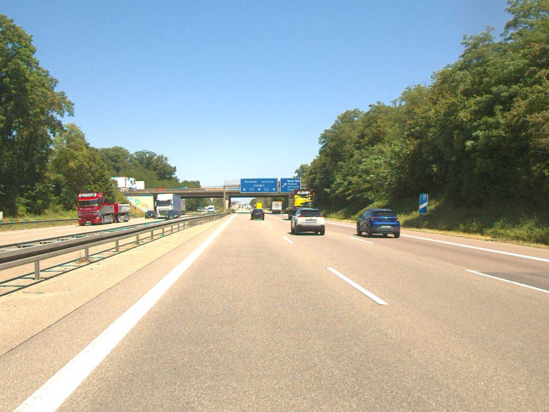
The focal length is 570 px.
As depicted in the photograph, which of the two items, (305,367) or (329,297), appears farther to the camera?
(329,297)

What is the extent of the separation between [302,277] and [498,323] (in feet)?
18.1

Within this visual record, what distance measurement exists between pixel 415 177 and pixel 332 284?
5144cm

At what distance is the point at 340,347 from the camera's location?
21.2ft

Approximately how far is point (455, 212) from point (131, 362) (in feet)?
144

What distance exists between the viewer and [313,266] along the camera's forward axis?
1574 cm

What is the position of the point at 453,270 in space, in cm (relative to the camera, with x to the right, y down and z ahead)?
(473, 162, 1530)

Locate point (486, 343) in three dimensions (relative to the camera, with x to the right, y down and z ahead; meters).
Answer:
(2.48, 1.53, 6.80)

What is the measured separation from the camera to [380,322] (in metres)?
7.94

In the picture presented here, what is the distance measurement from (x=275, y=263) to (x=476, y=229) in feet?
82.3

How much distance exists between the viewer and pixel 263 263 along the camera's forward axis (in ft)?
54.7

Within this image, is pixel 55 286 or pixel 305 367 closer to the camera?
pixel 305 367

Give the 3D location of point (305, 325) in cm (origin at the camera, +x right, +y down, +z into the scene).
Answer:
(41, 152, 768)

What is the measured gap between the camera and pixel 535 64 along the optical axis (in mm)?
40629

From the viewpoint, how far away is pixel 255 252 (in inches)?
819

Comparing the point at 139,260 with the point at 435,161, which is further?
the point at 435,161

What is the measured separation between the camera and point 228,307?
9.15m

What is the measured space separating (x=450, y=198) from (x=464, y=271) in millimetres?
35691

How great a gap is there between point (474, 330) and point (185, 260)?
10791 millimetres

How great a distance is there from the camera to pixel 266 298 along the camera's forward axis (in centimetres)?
1006

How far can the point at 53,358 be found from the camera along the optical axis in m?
5.92

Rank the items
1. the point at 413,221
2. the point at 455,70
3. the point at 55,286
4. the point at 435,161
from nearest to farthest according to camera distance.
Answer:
the point at 55,286 → the point at 455,70 → the point at 413,221 → the point at 435,161

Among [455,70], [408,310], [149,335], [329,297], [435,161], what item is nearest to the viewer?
[149,335]
